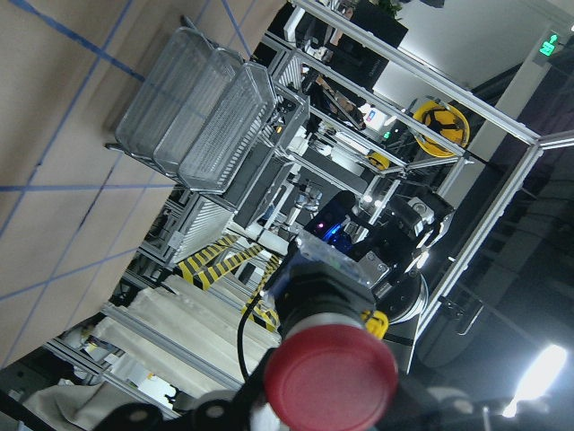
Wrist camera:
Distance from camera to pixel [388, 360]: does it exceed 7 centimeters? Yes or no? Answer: Yes
